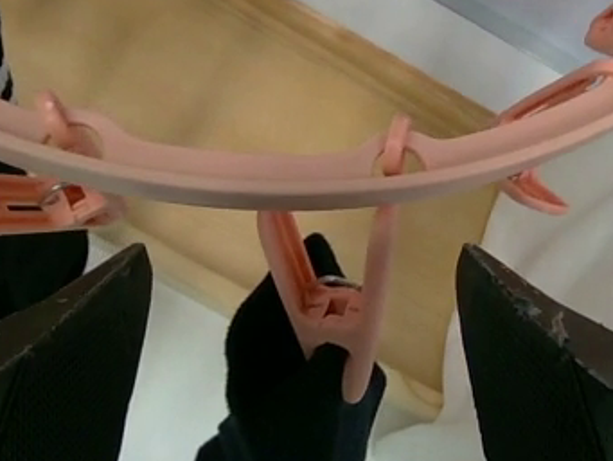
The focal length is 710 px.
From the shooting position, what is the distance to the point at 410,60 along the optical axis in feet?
2.018

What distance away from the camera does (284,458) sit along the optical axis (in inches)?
7.24

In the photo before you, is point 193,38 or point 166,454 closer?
point 166,454

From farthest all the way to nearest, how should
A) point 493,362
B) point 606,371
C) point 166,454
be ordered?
1. point 166,454
2. point 493,362
3. point 606,371

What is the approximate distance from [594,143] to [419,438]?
0.737 feet

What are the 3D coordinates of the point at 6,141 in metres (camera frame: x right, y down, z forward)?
(-0.057, -0.017, 0.133)

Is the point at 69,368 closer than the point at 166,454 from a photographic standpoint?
Yes

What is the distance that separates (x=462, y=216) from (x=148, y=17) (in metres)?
0.307

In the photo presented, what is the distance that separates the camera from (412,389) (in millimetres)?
497

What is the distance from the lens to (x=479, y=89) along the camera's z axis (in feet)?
2.046

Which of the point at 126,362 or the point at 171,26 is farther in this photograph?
the point at 171,26

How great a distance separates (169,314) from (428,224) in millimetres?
217

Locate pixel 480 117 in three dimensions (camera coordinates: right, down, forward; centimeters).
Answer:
(14.0, -9.0, 55.7)

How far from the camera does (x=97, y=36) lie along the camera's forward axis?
0.552 m

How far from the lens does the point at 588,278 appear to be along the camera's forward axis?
0.423 metres

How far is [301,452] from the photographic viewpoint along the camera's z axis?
18.3cm

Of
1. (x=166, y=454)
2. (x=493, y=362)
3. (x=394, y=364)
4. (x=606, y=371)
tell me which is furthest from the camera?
(x=394, y=364)

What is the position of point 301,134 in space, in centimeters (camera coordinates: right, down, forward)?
(-0.4, -7.9, 57.1)

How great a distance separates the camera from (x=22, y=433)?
84mm

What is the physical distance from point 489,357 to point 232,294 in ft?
1.226

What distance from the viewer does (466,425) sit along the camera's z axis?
44.2cm

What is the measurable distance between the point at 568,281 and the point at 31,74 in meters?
0.416

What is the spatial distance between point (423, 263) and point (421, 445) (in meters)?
0.150
